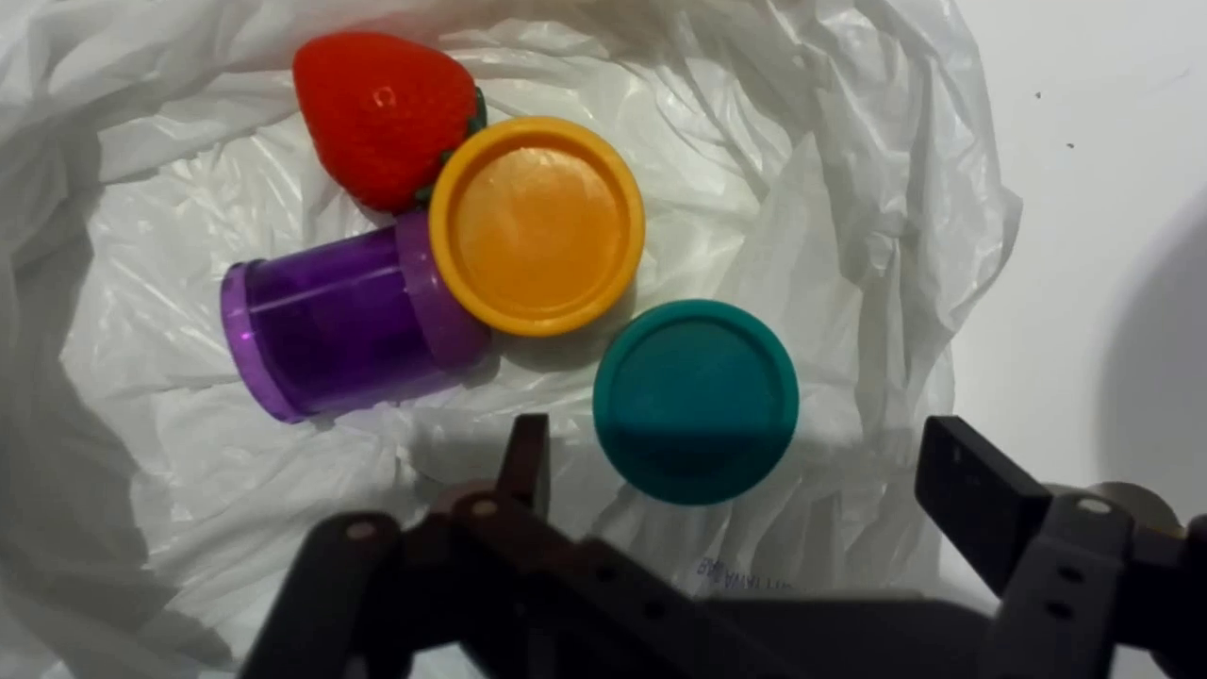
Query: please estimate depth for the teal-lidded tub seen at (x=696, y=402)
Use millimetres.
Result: Maybe 174 mm.
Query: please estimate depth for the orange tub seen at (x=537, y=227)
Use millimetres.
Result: Maybe 168 mm.
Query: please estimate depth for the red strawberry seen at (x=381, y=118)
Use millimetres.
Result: Maybe 172 mm.
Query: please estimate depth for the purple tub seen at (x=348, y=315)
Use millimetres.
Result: Maybe 178 mm.
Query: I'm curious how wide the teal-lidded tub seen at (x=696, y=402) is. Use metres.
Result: The teal-lidded tub seen at (x=696, y=402): about 0.052 m.
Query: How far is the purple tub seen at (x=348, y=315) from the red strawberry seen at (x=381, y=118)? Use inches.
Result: Just about 2.0 in.
